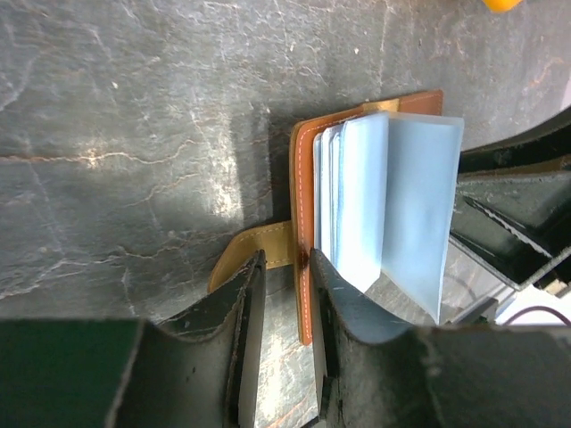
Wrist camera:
Is point (x=36, y=203) further back in the scene than point (x=492, y=90)? Return JSON.
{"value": false}
How far back from the lens is point (x=34, y=167)? I need it in cm. Return JSON.
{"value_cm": 8.9}
i need the depth for point (x=306, y=65)
I need it in cm. Return JSON.
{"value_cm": 14.8}
